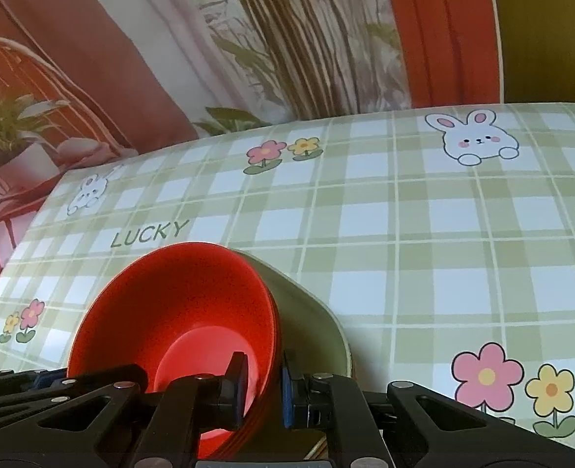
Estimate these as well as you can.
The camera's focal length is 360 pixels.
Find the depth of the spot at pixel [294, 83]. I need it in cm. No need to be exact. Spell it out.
forty-one centimetres
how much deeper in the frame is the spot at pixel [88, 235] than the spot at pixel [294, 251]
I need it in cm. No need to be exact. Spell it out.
eleven centimetres
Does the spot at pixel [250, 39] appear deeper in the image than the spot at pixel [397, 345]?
yes
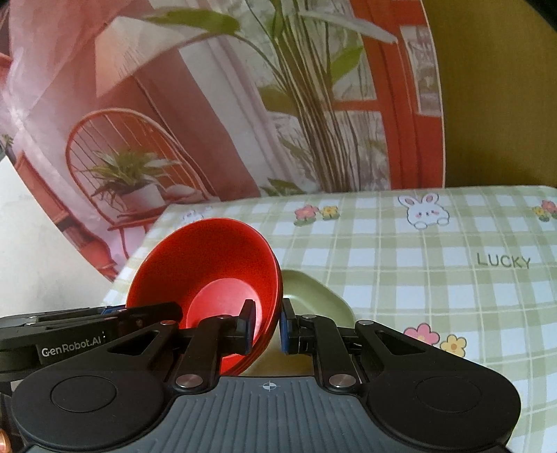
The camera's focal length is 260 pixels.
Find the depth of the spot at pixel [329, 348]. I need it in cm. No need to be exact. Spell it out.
seven centimetres
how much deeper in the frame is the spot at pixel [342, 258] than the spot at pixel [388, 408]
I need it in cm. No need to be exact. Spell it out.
thirty-one centimetres
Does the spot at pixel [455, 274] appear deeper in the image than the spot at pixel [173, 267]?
yes
